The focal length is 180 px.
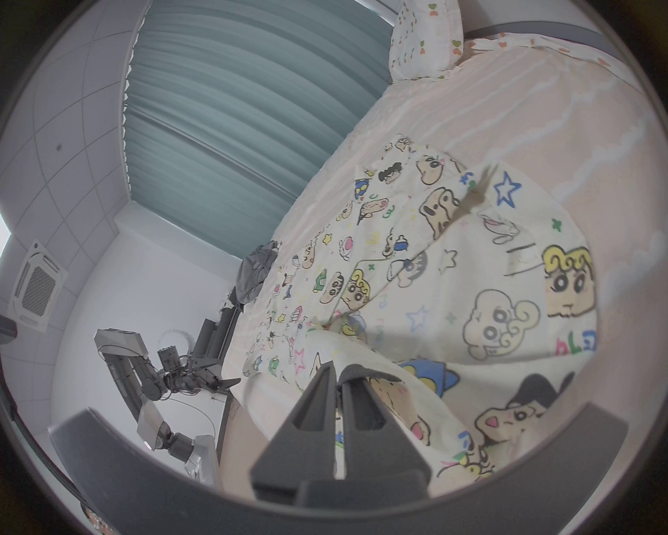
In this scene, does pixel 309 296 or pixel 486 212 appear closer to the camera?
pixel 486 212

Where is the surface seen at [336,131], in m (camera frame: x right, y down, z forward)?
(0.026, -1.093, 1.244)

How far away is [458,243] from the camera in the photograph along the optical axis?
12.4cm

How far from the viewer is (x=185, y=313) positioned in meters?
2.136

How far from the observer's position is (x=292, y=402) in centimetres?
22.8

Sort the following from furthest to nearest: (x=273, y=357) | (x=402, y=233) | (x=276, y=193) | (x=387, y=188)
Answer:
1. (x=276, y=193)
2. (x=273, y=357)
3. (x=387, y=188)
4. (x=402, y=233)

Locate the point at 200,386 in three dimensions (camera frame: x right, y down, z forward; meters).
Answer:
(-0.346, 0.309, 0.347)

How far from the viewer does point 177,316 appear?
2.062 m

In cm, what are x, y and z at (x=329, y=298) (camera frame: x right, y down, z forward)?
(-0.7, 4.5, 26.4)

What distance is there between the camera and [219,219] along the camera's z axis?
6.898 ft

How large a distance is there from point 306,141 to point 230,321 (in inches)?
98.03

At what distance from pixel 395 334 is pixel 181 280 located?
3.094 m

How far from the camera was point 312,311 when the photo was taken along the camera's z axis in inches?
11.20

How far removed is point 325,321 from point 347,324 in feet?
0.149

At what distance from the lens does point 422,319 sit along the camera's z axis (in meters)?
0.133

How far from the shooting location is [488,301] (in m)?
0.092

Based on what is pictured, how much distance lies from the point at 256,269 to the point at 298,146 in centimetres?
113.3

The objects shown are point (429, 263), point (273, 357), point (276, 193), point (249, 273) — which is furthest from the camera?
point (276, 193)

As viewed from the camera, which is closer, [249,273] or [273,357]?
[273,357]

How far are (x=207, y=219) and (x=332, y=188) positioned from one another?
235.3cm

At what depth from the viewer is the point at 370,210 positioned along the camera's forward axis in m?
0.263

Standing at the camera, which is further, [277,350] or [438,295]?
[277,350]

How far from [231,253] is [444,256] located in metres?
3.110
